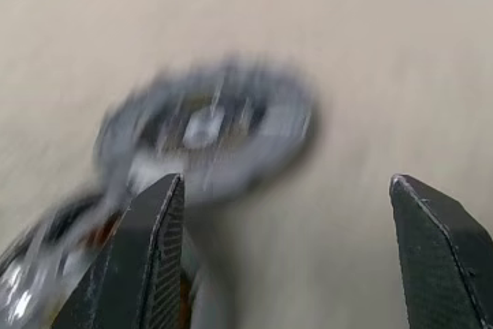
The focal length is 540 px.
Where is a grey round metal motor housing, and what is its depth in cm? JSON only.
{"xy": [224, 124], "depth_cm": 21.0}
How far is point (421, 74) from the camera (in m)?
0.207
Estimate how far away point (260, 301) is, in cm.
17.1
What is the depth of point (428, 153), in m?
0.183
